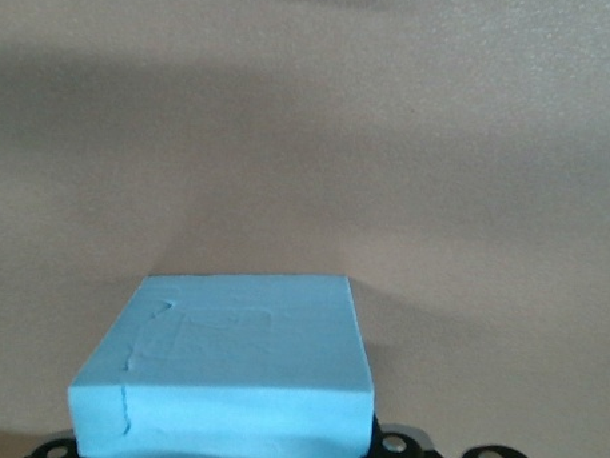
<question>distance from camera to the spot at (x=542, y=6)?
[A] 5.3 inches [B] 2.9 inches</question>
<answer>A</answer>
<question>distance from camera to the spot at (x=48, y=79)?
[A] 5.5 inches [B] 0.6 inches [C] 2.7 inches [D] 1.3 inches</question>
<answer>A</answer>
<question>distance from camera to the spot at (x=207, y=90)?
[A] 7.9 inches [B] 5.5 inches</question>
<answer>B</answer>
<question>distance from camera to the spot at (x=509, y=430)?
[A] 6.9 inches [B] 3.5 inches [C] 13.3 inches</question>
<answer>A</answer>
<question>distance from camera to the spot at (x=342, y=183)?
[A] 5.9 inches [B] 10.2 inches</question>
<answer>A</answer>
<question>distance from camera to the spot at (x=582, y=346)?
[A] 0.7 inches [B] 6.5 inches [C] 1.5 inches [D] 3.1 inches</question>
<answer>B</answer>
<question>How far is the spot at (x=542, y=6) to the spot at (x=509, y=430)?
[A] 3.4 inches [B] 5.1 inches [C] 2.2 inches [D] 7.8 inches</question>
<answer>B</answer>
